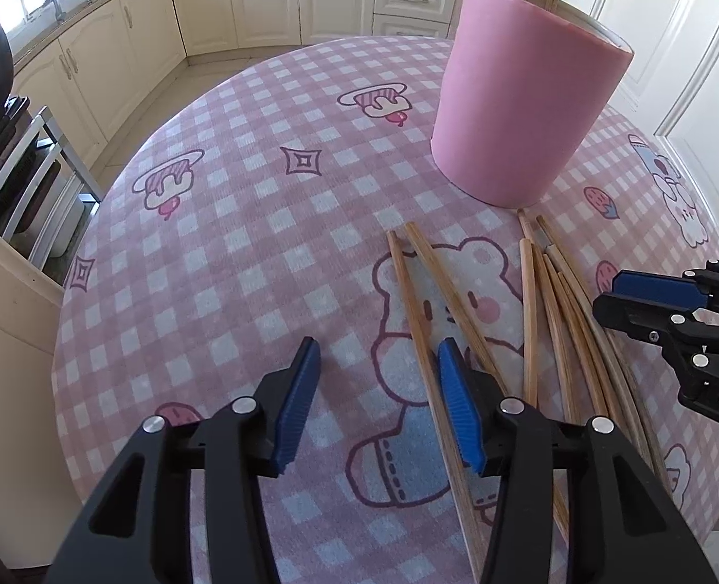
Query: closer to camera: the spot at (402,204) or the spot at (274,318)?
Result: the spot at (274,318)
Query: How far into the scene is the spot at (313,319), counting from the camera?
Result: approx. 5.2 inches
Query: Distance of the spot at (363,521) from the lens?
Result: approx. 3.9 inches
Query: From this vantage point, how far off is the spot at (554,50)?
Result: approx. 2.8 inches
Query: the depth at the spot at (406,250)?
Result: approx. 5.7 inches
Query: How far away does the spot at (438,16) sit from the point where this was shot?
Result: approx. 43.7 inches
